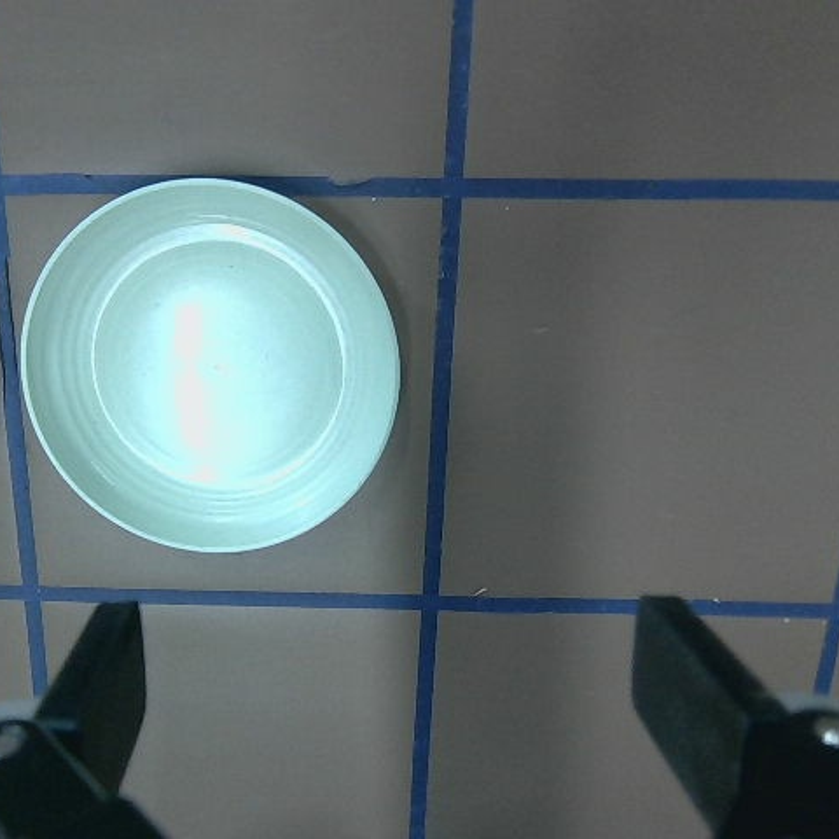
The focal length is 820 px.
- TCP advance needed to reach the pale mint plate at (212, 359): 28.7 centimeters
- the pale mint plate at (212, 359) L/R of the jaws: left
